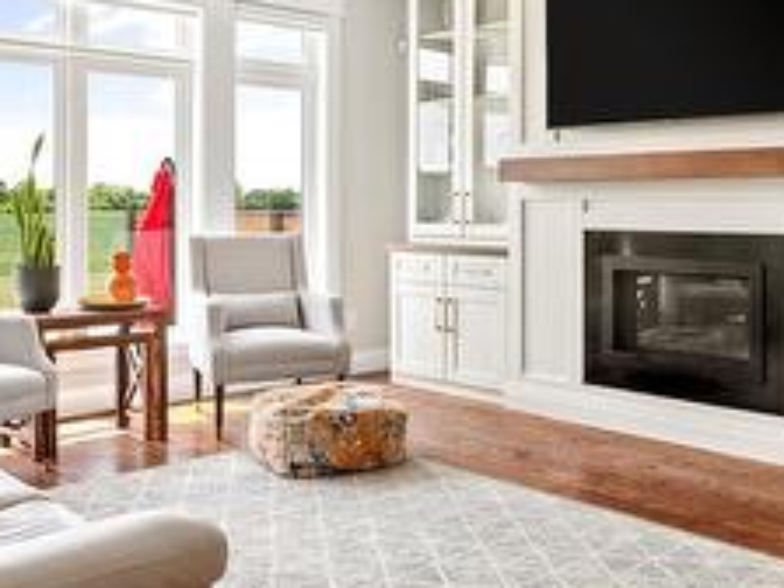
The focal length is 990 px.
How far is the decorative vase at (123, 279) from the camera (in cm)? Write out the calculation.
Edges: (120, 248), (122, 304)
Actual size ≈ 25.6 cm
Size in the image = √((122 - 120)² + (304 - 248)²) = 56 px
Distance from the camera = focal length × actual size / size in the image = 990 × 25.6 / 56 = 452.6 cm
